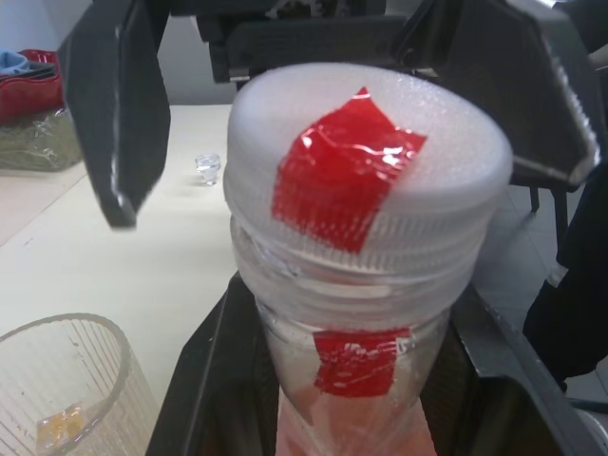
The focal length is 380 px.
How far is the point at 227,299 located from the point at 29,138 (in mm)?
502

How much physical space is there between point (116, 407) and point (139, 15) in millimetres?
127

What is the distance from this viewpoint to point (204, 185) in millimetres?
429

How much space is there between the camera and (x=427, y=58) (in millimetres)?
85

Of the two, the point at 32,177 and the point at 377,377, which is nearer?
the point at 377,377

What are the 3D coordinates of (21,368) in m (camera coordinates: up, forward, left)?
(-0.060, 0.157, 0.121)

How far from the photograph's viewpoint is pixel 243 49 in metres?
0.10

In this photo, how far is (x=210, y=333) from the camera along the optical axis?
61 millimetres

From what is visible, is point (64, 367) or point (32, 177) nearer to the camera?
point (64, 367)

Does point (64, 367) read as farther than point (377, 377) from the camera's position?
Yes

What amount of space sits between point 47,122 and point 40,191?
3.46 inches

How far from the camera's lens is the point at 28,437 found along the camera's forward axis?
16.0 cm

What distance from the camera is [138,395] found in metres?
0.15

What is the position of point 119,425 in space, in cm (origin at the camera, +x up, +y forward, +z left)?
(-7.3, 13.7, 6.9)

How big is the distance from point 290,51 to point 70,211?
38.2cm

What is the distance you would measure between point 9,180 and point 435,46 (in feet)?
1.77

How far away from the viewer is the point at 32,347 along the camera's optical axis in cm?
15.9

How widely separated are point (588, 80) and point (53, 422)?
0.732 ft

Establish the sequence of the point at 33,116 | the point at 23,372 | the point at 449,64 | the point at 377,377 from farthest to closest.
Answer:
the point at 33,116 → the point at 23,372 → the point at 449,64 → the point at 377,377

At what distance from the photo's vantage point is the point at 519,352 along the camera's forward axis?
0.06 m

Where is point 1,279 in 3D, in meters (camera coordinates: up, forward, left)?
(-0.044, 0.311, 0.256)

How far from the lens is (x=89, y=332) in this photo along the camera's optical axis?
15.7 cm

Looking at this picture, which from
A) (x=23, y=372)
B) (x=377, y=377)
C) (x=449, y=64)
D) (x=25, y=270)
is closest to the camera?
(x=377, y=377)
